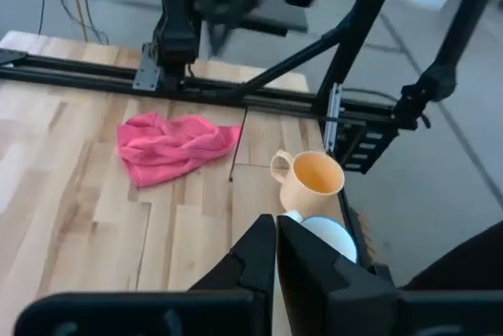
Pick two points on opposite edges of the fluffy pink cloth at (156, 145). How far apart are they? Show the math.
Real size ≈ 19.8 cm
Opposite edges: (121, 158), (219, 125)
Size in pixels = √((219 - 121)² + (158 - 125)²) = 103 px
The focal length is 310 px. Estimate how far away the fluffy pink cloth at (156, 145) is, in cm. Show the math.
Distance from the camera = focal length × real size / size in pixels = 310 × 19.8 / 103 = 59.6 cm
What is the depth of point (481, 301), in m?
0.034
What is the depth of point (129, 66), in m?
0.756
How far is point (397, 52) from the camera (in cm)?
275.0
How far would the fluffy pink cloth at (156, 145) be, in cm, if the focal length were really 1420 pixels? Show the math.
Distance from the camera = focal length × real size / size in pixels = 1420 × 19.8 / 103 = 273.0 cm
